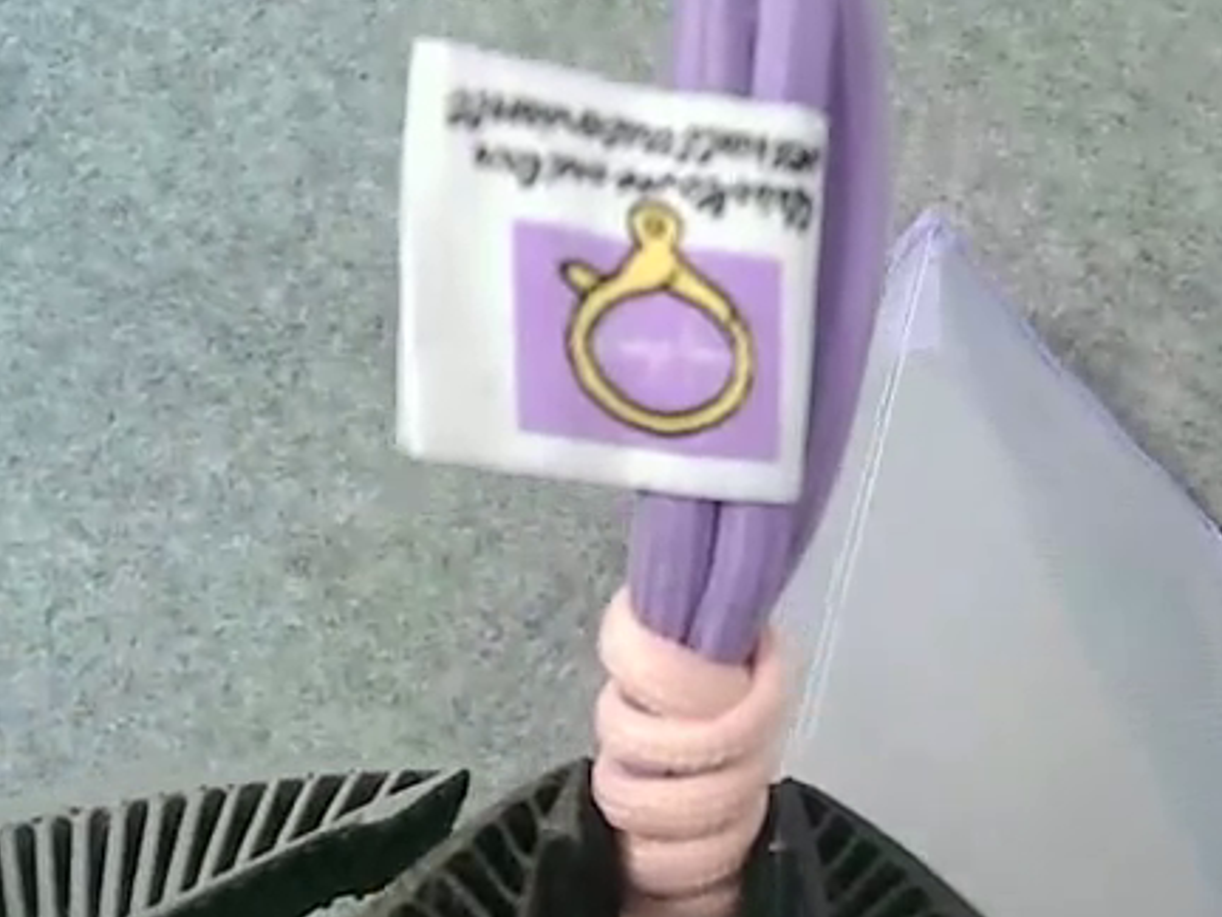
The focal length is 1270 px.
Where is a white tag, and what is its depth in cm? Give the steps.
Pixel: (612, 236)
Edges: (403, 252), (813, 295)
Size in the image = sqrt((813 - 403)^2 + (295 - 252)^2) = 412 px
Real size ≈ 2.6 cm
Distance from the camera = focal length * real size / size in the image = 1270 * 2.6 / 412 = 8.0 cm
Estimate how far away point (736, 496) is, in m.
0.090
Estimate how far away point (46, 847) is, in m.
0.133
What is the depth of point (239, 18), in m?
0.427
